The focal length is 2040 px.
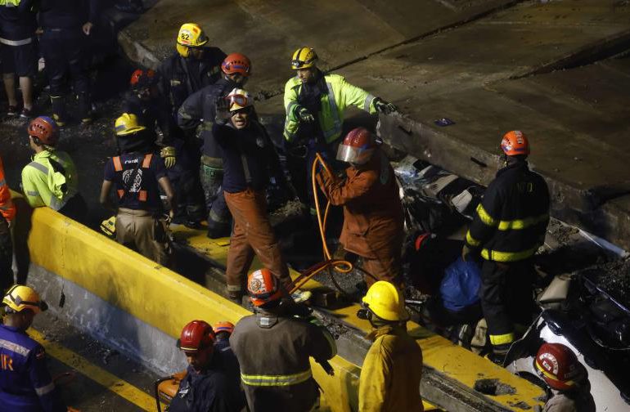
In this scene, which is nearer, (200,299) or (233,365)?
(233,365)

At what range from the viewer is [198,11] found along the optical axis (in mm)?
27234

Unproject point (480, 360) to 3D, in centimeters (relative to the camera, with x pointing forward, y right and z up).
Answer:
(1574, 128, -119)

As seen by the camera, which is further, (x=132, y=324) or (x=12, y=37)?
(x=12, y=37)

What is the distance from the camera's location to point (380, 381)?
1237cm

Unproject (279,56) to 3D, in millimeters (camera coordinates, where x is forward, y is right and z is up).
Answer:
(24844, -434, 1820)

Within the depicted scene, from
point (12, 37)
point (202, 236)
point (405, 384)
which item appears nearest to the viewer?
point (405, 384)

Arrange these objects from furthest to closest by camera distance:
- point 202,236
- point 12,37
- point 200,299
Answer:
point 12,37, point 202,236, point 200,299

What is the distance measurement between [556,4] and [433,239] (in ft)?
26.4

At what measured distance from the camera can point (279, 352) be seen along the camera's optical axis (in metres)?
13.1

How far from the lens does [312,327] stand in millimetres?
13211

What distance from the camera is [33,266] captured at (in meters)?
19.6

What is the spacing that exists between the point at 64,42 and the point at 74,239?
23.8 feet

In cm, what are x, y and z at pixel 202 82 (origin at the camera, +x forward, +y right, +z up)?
(2139, -118, 130)

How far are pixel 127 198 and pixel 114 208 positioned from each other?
27.5 inches

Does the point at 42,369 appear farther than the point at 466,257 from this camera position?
No

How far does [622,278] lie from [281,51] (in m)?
9.33

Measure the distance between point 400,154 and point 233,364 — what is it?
27.4 feet

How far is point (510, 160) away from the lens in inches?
621

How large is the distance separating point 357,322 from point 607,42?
689cm

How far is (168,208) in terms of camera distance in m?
19.4

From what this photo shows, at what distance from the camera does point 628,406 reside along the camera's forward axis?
14.5 meters

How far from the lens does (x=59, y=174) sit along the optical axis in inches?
731
